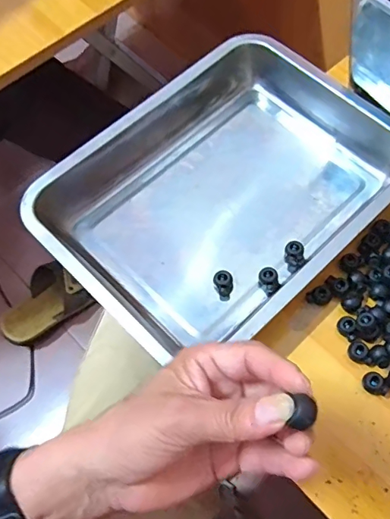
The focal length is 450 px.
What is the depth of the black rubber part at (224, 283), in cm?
41.0
